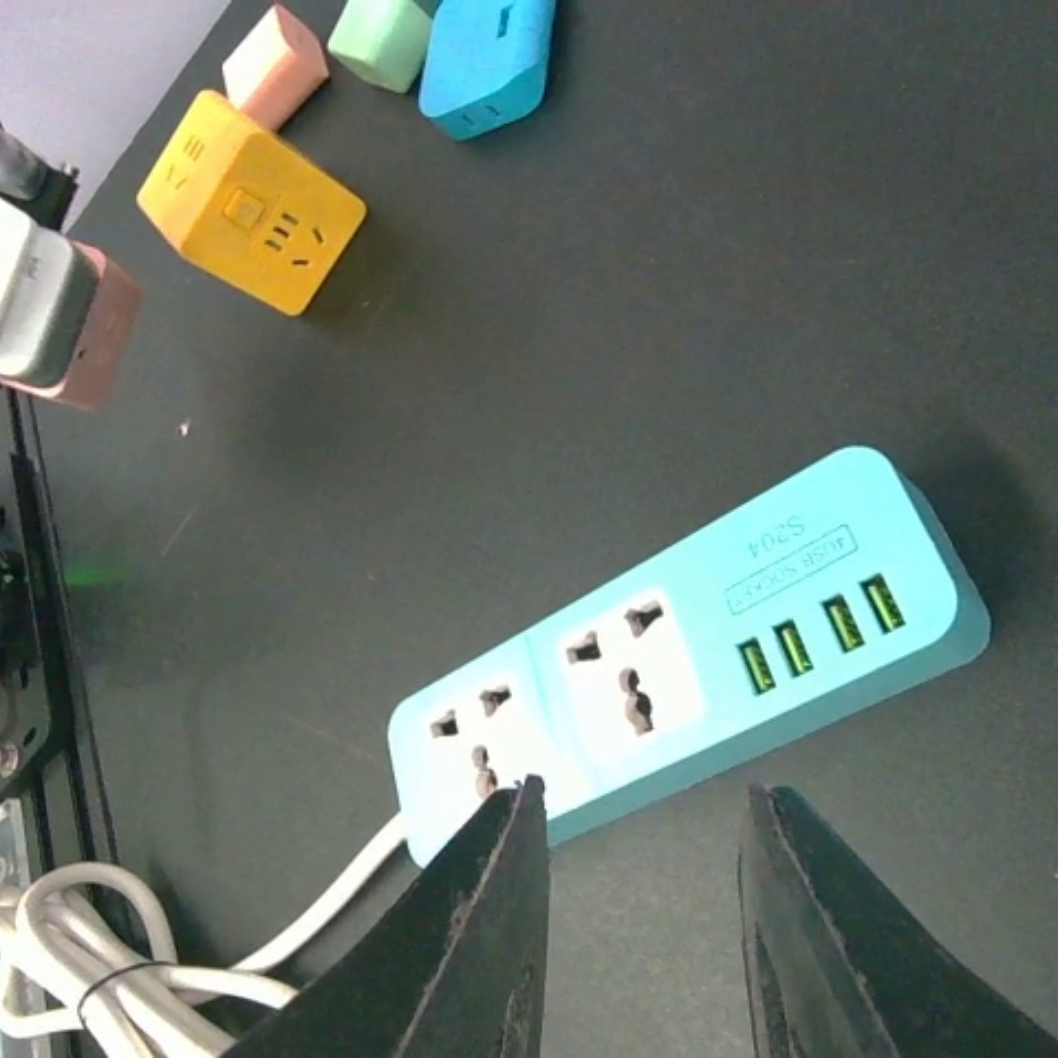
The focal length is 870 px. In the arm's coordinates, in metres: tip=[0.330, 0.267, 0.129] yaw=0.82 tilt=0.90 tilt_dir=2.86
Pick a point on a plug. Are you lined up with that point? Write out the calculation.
Plug: pixel (488, 49)
Going straight down, the gripper lands at: (911, 822)
Gap right in the image ≈ -0.124 m
Gap up in the image ≈ 0.281 m
Image right, in the arm's axes = (cos(yaw), sin(yaw)) = (cos(0.82), sin(0.82)) = (0.682, 0.731)
Image up, in the arm's axes = (-sin(yaw), cos(yaw)) = (-0.731, 0.682)
Move = gap right × image right + gap up × image up = -0.124 × (0.682, 0.731) + 0.281 × (-0.731, 0.682) = (-0.290, 0.101) m
Target = tip + move = (0.330, 0.267) + (-0.290, 0.101) = (0.040, 0.368) m
Length of the move = √((-0.290)² + 0.101²) = 0.307 m
Lined up (within 0.02 m)? 0.307 ≥ 0.02, so no
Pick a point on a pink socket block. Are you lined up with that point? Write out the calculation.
Pink socket block: pixel (278, 67)
Going straight down, the gripper lands at: (911, 822)
Gap right in the image ≈ -0.252 m
Gap up in the image ≈ 0.341 m
Image right, in the arm's axes = (cos(yaw), sin(yaw)) = (cos(0.82), sin(0.82)) = (0.682, 0.731)
Image up, in the arm's axes = (-sin(yaw), cos(yaw)) = (-0.731, 0.682)
Move = gap right × image right + gap up × image up = -0.252 × (0.682, 0.731) + 0.341 × (-0.731, 0.682) = (-0.421, 0.048) m
Target = tip + move = (0.330, 0.267) + (-0.421, 0.048) = (-0.091, 0.315) m
Length of the move = √((-0.421)² + 0.048²) = 0.424 m
Lined up (within 0.02 m)? 0.424 ≥ 0.02, so no
